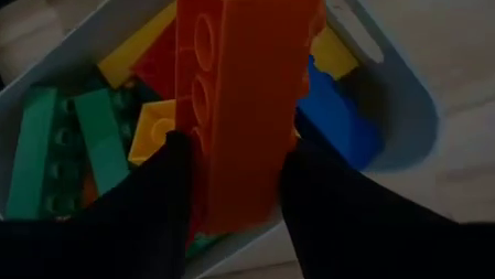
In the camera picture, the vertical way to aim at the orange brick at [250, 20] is up.
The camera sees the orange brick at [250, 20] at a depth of 0.072 metres.
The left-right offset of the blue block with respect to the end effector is 0.047 metres right.
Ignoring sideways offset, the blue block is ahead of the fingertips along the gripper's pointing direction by 0.057 metres.
